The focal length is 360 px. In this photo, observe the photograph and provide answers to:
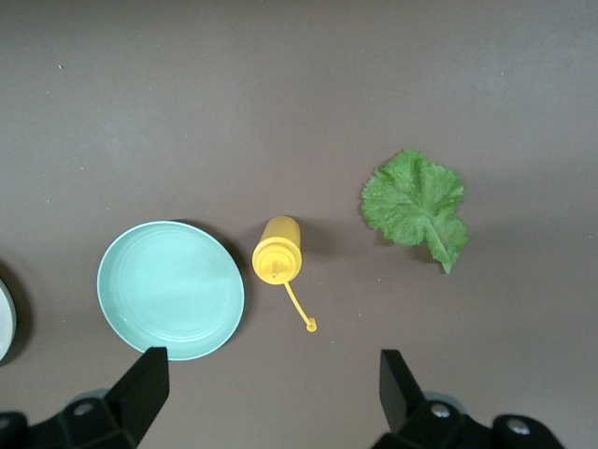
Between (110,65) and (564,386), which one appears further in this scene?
(564,386)

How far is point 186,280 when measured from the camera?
49.5cm

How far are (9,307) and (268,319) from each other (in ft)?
1.184

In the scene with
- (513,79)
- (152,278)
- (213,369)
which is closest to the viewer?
(513,79)

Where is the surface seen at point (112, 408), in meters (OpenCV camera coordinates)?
(-0.059, 0.057, 0.112)

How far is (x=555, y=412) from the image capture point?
0.527 m

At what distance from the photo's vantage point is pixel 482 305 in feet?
1.627

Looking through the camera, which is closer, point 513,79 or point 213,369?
point 513,79

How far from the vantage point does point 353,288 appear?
0.497 m

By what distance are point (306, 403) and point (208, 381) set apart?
0.493 feet

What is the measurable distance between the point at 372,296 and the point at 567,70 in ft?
1.203

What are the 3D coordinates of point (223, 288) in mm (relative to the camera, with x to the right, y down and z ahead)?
(-106, 85, 494)

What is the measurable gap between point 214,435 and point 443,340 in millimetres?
375

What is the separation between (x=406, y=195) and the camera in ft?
1.505

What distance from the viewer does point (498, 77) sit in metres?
0.433

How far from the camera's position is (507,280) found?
48.7 cm

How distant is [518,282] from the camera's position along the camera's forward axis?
1.598ft
